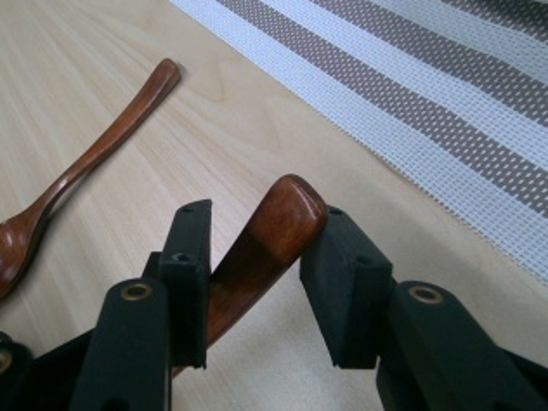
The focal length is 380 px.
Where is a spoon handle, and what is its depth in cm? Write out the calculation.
Position in the image: (162, 80)
Edges: (41, 215), (175, 65)
Apparent size = √((175 − 41)² + (215 − 65)²) = 201 px
Physical size ≈ 10.8 cm
Depth = focal length × physical size / apparent size = 380 × 10.8 / 201 = 20.4 cm
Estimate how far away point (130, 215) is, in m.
0.188
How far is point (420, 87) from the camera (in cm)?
13.7
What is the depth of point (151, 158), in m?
0.191
